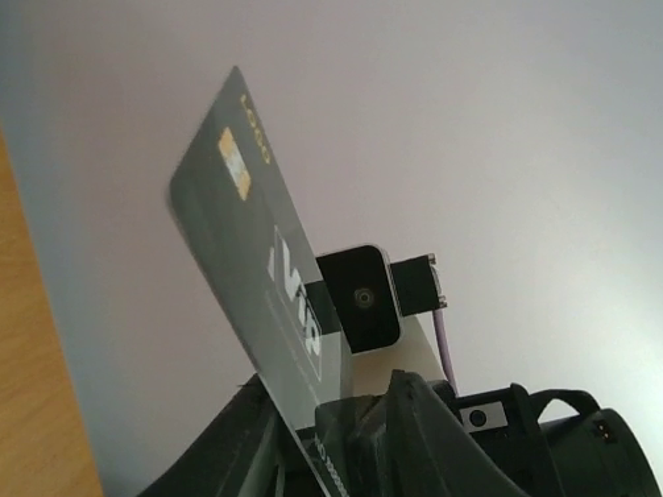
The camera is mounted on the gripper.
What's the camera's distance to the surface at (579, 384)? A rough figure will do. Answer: That's 25 inches.
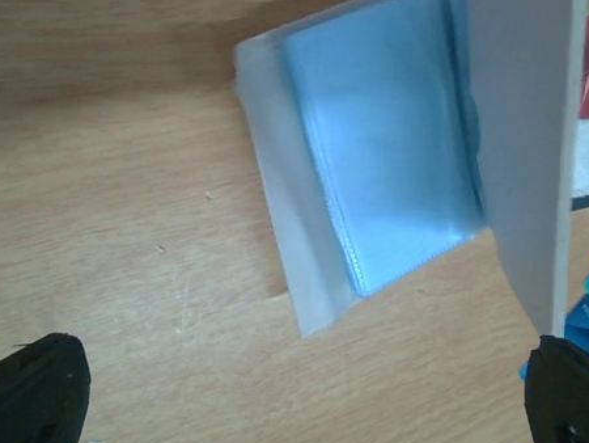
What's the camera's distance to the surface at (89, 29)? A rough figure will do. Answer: That's 6 inches.
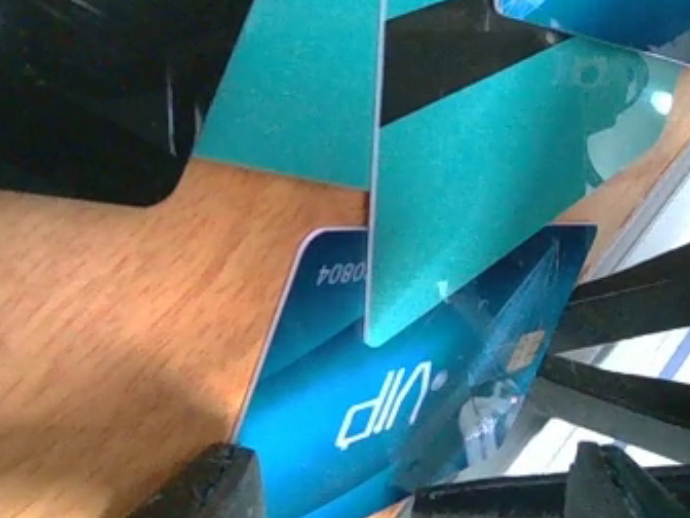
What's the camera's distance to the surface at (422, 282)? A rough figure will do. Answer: That's 4 inches.
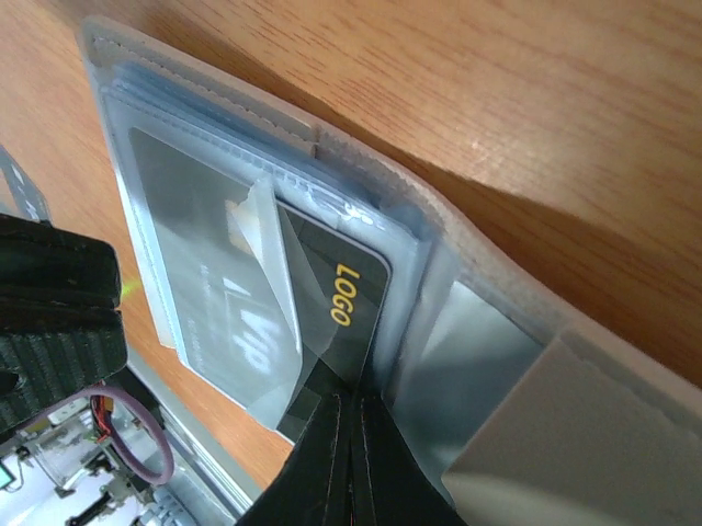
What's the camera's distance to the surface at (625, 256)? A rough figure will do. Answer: That's 2 inches.
